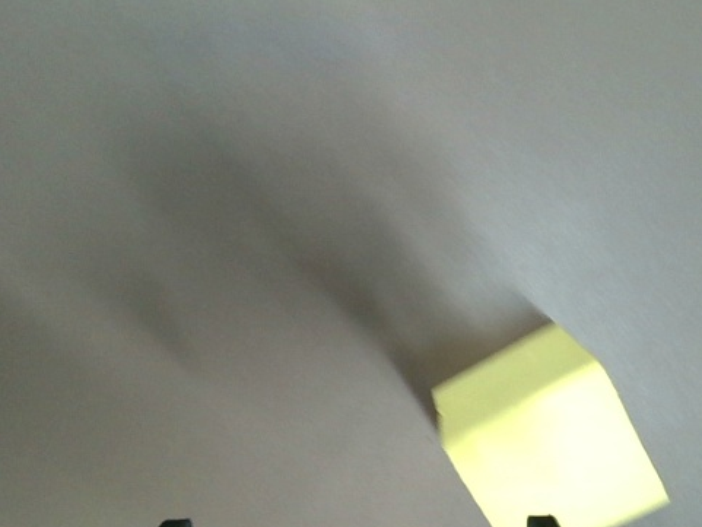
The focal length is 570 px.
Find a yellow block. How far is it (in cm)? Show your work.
Position in the image: (539, 438)
Edges: (467, 484), (621, 407)
Span in pixels = sqrt((621 - 467)^2 + (484 - 407)^2) = 172 px
Real span ≈ 6.0 cm
Depth = focal length * real span / span in pixels = 570 * 6.0 / 172 = 19.9 cm
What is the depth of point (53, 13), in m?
0.228
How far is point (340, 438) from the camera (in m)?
0.262
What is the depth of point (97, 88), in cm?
23.3
